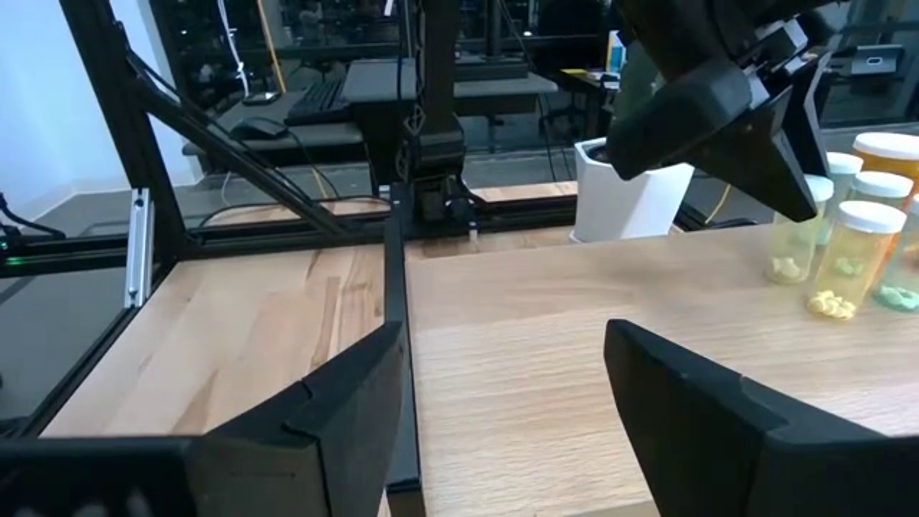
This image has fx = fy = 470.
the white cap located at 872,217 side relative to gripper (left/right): right
